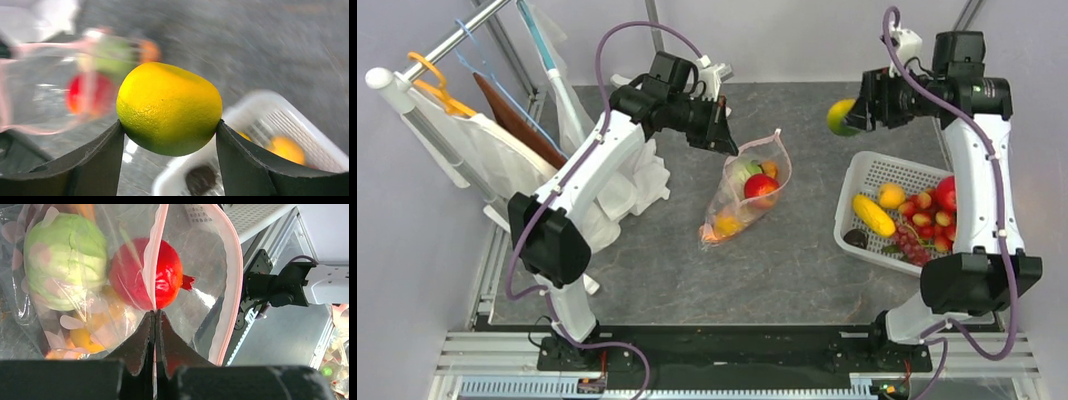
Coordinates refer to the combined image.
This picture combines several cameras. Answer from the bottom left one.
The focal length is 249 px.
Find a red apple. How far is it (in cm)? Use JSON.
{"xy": [169, 273], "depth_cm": 23.6}
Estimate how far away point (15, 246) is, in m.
0.31
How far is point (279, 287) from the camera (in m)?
0.50
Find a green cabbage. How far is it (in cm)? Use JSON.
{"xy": [66, 259], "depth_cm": 22.9}
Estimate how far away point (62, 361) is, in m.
0.03
